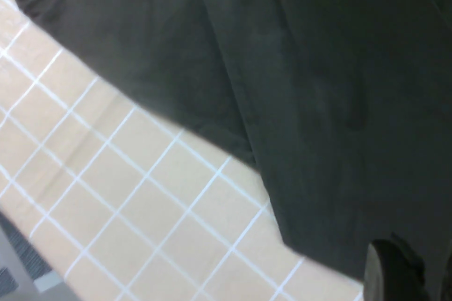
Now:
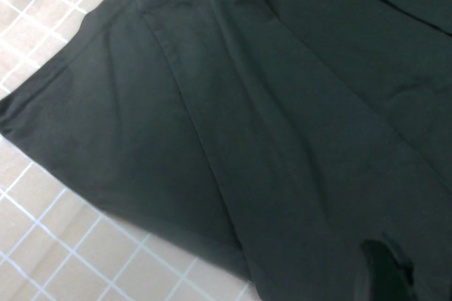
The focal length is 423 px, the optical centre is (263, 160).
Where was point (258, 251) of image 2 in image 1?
[297, 151]
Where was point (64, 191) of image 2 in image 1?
[96, 79]
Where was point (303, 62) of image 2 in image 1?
out of view
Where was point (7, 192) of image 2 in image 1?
[38, 80]
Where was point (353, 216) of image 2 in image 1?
[403, 118]
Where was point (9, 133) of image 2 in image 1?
[36, 16]
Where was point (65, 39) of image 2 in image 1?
out of view
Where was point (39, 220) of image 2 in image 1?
[72, 109]
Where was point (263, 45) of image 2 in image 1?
out of view
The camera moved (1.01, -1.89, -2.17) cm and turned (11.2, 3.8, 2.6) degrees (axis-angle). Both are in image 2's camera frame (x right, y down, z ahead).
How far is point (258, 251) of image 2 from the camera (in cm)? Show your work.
Same point in image 1: (297, 151)
Lens distortion: small
With the camera's turn undone = (297, 151) rotated by (-11.2, -3.8, -2.6) degrees = (271, 233)
Shift in y = 233 - 251 = -18 px
Pixels from centre = 233 - 160 = 73 px
Depth = (focal length * move down - pixels from centre * move ahead) / shift = (423 * (-1.89) - 73 * (-2.17)) / (-18) = (-799.47 - (-158.41)) / (-18) = -641.06 / (-18) = 35.6 cm
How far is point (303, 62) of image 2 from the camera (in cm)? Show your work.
Same point in image 1: out of view, so can't triangulate
Depth by eye ≈ 41.5 cm
